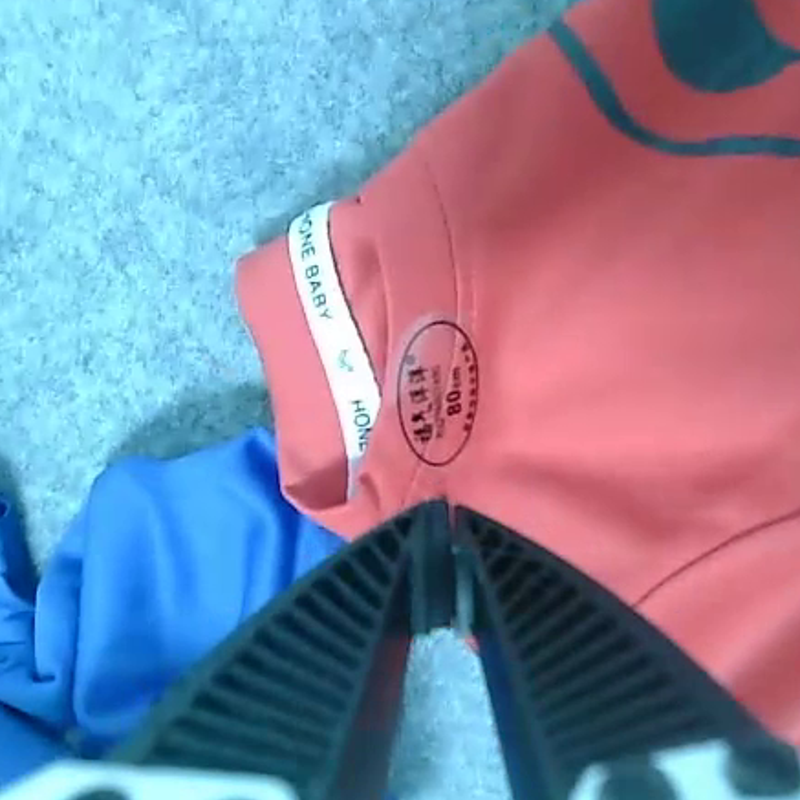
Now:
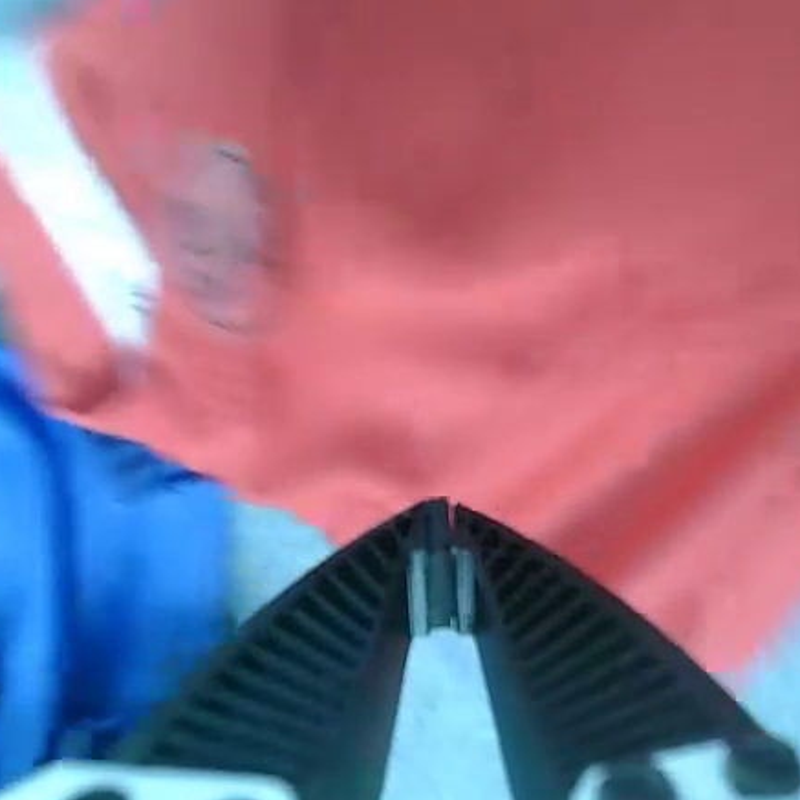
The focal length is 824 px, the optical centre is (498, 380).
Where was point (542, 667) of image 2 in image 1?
on the gripper
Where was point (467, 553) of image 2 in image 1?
on the gripper
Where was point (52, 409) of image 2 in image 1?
[292, 490]
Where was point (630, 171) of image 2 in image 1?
[799, 345]
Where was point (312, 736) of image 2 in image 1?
on the gripper
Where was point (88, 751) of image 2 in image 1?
out of view
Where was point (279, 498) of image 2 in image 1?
hidden
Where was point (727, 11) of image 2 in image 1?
out of view
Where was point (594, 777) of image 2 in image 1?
on the gripper
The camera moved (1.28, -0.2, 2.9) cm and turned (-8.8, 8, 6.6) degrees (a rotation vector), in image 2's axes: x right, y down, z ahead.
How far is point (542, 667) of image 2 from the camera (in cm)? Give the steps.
In image 1: it moves with the camera, so can't triangulate
Estimated depth ~ 9.3 cm
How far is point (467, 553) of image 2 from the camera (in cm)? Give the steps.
In image 1: it moves with the camera, so can't triangulate
Estimated depth ~ 11.9 cm
